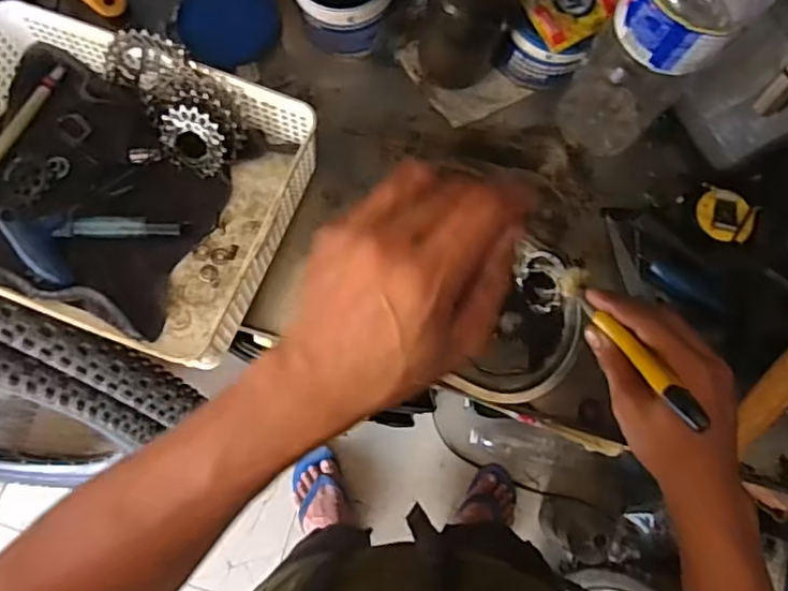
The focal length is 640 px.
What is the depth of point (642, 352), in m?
0.455
